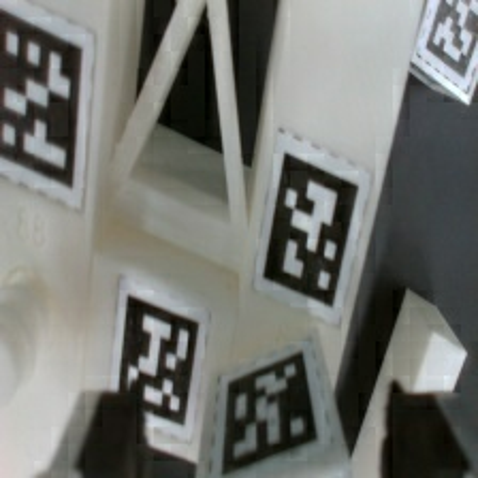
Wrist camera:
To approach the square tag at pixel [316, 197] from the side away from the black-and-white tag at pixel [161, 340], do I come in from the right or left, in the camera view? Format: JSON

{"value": "right"}

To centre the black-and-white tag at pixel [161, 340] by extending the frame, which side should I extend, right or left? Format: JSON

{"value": "left"}

